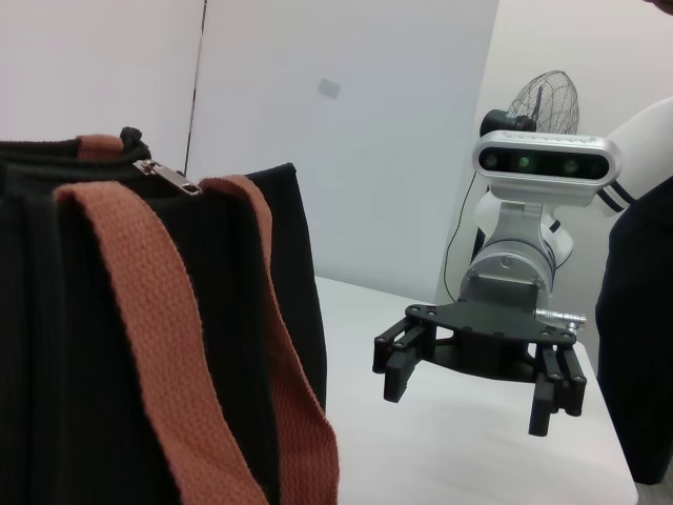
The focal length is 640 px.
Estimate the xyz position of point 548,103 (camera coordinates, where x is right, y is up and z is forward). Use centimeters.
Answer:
(90.0, 62.6, 265.9)

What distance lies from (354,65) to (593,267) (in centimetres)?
196.9

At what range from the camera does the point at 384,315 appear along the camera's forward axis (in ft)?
2.611

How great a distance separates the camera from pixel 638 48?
2536mm

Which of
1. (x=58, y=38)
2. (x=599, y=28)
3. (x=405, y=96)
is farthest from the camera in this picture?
(x=599, y=28)

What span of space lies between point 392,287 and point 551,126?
2.023m

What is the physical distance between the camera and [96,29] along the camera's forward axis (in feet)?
2.367

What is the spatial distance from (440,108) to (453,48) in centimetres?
7.7

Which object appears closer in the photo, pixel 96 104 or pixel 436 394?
pixel 436 394

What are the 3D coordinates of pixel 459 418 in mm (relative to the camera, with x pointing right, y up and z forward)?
(109, -137, 542)

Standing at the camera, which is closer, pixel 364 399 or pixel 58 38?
pixel 364 399

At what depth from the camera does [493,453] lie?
1.616 feet

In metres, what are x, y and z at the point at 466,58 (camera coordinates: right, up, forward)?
(0.177, 0.256, 0.837)

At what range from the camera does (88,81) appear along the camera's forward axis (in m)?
0.733

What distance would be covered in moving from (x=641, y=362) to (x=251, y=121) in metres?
0.762

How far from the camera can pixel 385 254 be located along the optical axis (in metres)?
0.914

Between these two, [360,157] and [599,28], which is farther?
[599,28]

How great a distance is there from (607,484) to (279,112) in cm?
64.1

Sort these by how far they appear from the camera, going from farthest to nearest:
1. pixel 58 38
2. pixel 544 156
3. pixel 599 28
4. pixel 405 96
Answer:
pixel 599 28 > pixel 405 96 > pixel 58 38 > pixel 544 156

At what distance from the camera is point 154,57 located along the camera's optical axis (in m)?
0.837

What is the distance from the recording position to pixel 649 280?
106.7 cm

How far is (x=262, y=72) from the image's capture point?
91.3cm

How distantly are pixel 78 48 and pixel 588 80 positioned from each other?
236.0 centimetres
